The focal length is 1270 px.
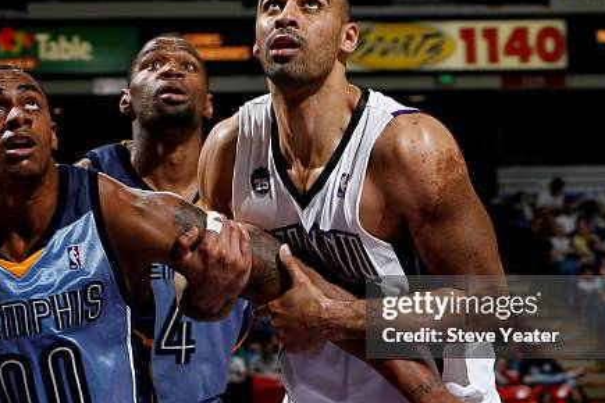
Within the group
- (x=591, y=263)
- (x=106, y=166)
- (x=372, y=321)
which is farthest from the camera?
(x=591, y=263)

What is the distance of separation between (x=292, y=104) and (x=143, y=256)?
0.76m

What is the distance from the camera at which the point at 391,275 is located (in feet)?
12.1

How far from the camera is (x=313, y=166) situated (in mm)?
3747

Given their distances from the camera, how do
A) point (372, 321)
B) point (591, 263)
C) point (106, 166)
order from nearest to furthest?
point (372, 321) < point (106, 166) < point (591, 263)

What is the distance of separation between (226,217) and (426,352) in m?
0.69

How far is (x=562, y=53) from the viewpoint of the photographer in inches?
608

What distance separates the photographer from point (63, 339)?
3.16 m

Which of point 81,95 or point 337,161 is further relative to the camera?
point 81,95

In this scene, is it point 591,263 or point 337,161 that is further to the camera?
point 591,263

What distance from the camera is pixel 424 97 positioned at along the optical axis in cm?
1870

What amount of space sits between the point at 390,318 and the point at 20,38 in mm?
11978

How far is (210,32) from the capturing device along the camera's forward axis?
596 inches

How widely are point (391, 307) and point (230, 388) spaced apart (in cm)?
686

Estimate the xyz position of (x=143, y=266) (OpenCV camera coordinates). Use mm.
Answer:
(-418, 171, 3333)

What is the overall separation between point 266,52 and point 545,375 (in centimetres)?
831

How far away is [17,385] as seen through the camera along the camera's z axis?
3150mm

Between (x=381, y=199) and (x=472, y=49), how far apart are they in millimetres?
12017

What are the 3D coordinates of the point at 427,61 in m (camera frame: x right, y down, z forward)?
(1.50, -1.68, 15.23)

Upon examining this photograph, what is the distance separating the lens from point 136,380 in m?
3.30

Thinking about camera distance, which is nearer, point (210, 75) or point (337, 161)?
point (337, 161)

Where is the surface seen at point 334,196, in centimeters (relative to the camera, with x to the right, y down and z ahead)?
(9, -1, 364)

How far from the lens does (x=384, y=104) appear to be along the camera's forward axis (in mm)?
3764
